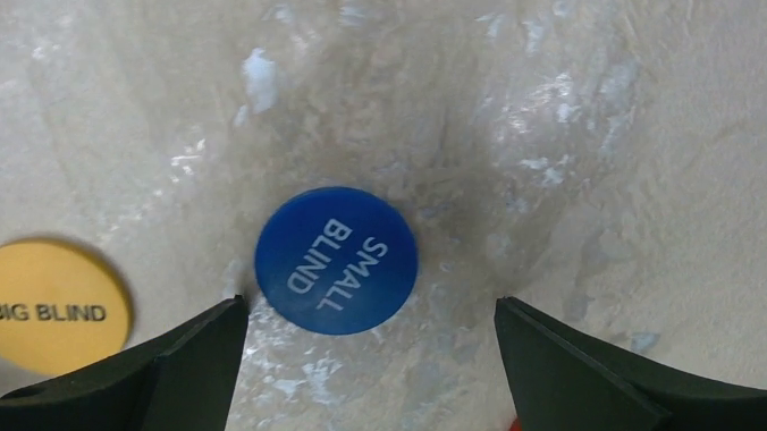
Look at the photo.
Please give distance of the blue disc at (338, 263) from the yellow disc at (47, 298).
9.0 cm
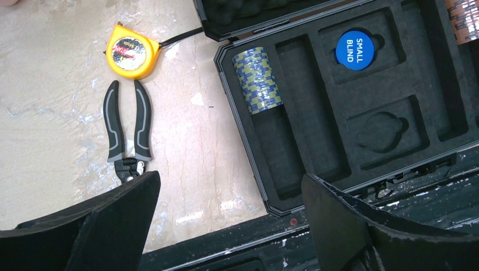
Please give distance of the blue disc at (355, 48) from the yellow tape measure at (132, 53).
27.2 cm
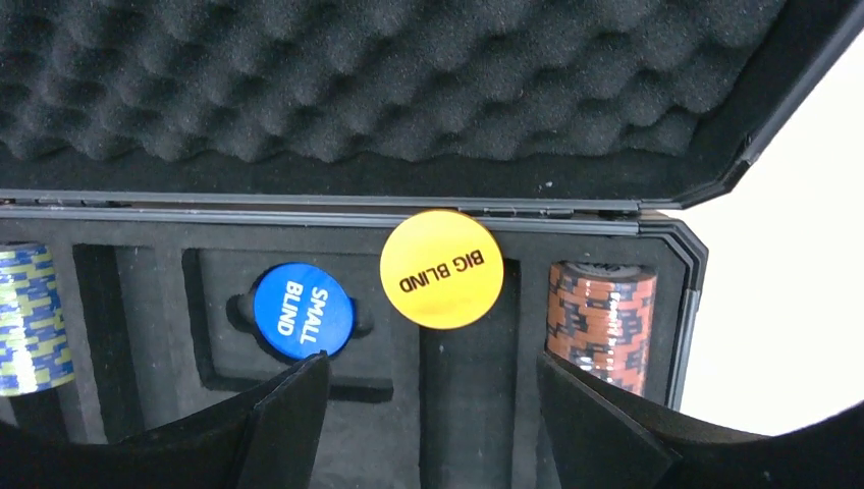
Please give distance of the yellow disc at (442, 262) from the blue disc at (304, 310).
7.8 cm
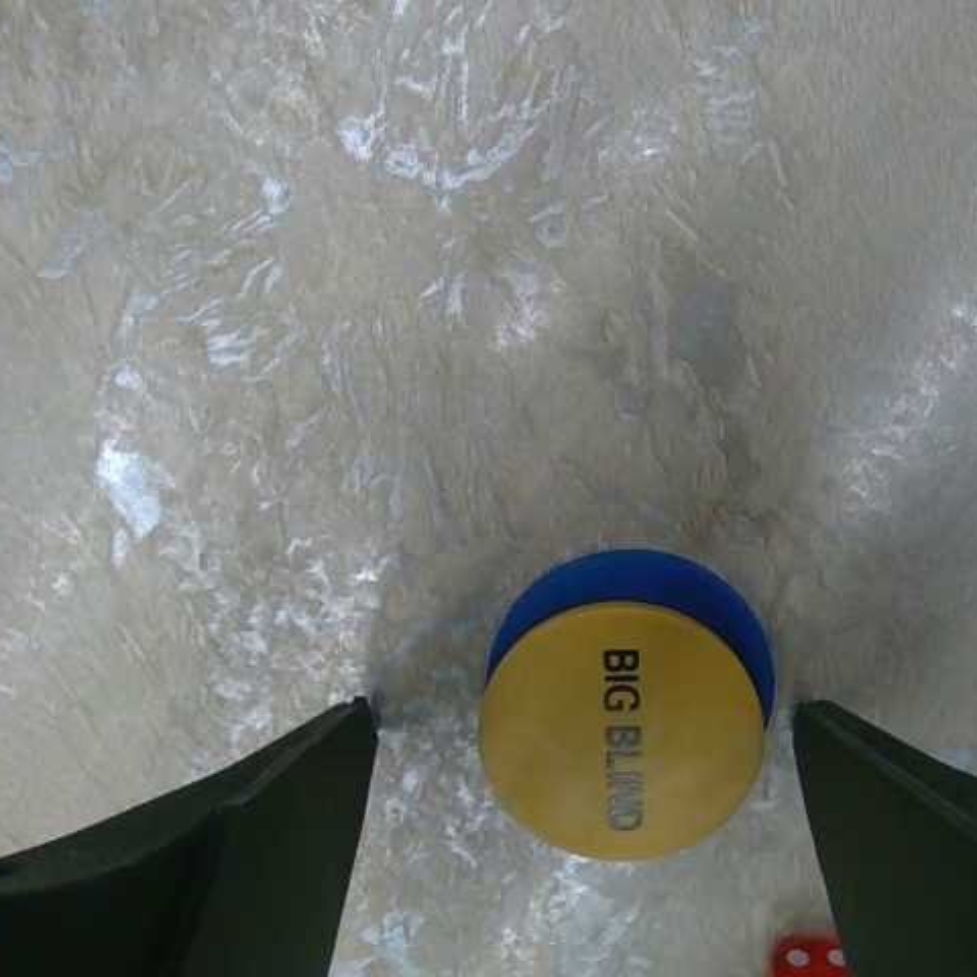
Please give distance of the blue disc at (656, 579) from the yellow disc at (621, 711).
2.3 cm
